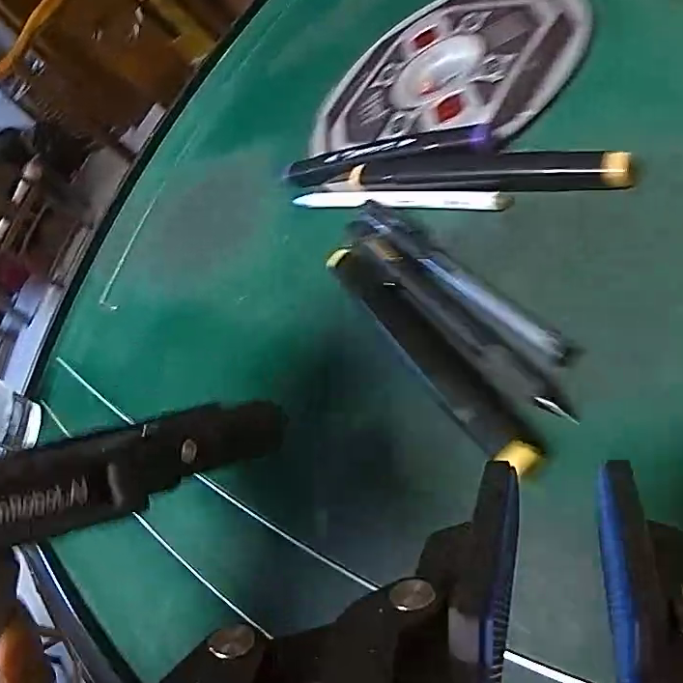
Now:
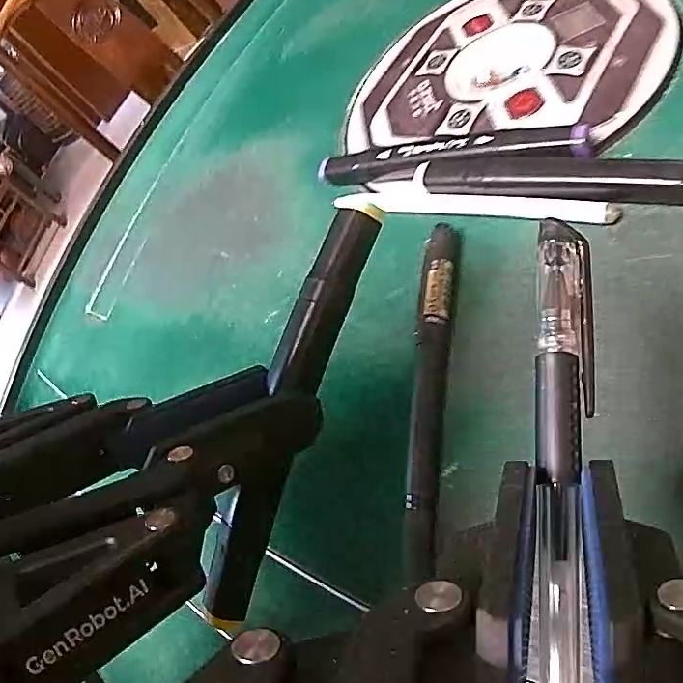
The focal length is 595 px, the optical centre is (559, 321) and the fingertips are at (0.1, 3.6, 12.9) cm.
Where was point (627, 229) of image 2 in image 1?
[513, 214]
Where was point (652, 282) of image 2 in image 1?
[528, 260]
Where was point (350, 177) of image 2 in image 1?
[309, 178]
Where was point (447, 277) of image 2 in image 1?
[373, 261]
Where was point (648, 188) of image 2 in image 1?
[528, 177]
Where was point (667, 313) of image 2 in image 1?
[535, 287]
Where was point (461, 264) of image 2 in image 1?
[384, 250]
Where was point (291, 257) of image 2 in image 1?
[263, 248]
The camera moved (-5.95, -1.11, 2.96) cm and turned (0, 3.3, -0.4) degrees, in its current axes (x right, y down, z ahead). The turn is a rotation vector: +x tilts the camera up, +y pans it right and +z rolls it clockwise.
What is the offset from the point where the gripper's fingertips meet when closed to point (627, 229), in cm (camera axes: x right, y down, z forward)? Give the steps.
Match in image 1: (513, 214)
Lens distortion: small
Without the rotation = (513, 214) rotated by (0, -3.3, 0.4) degrees = (479, 213)
Shift in x = 479 - 627 = -148 px
Pixels from centre = 479 - 559 = -80 px
Depth = (focal length * move right - pixels from centre * move ahead) / shift = (595 * (-5.95) - (-80) * 2.96) / (-148) = (-3540.25 - (-236.8)) / (-148) = -3303.45 / (-148) = 22.3 cm
Right of the camera = (x - centre x) * depth / focal length = (627 - 559) * 22.3 / 595 = 2.5 cm
Down from the camera = (y - centre y) * depth / focal length = (229 - 321) * 22.3 / 595 = -3.4 cm
From the fingertips = (right, down, depth) - fingertips = (2.5, -3.4, 22.3) - (0.1, 3.6, 12.9) = (2.4, -7.0, 9.4) cm
Between the fingers? no
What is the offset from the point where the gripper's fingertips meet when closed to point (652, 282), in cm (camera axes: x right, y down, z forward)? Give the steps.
Match in image 1: (528, 260)
Lens distortion: small
Without the rotation = (528, 260) rotated by (0, -3.3, 0.4) degrees = (494, 259)
Shift in x = 494 - 652 = -158 px
Pixels from centre = 494 - 559 = -65 px
Depth = (focal length * move right - pixels from centre * move ahead) / shift = (595 * (-5.95) - (-65) * 2.96) / (-158) = (-3540.25 - (-192.4)) / (-158) = -3347.85 / (-158) = 21.2 cm
Right of the camera = (x - centre x) * depth / focal length = (652 - 559) * 21.2 / 595 = 3.3 cm
Down from the camera = (y - centre y) * depth / focal length = (282 - 321) * 21.2 / 595 = -1.4 cm
From the fingertips = (right, down, depth) - fingertips = (3.3, -1.4, 21.2) - (0.1, 3.6, 12.9) = (3.2, -5.0, 8.3) cm
Between the fingers? no
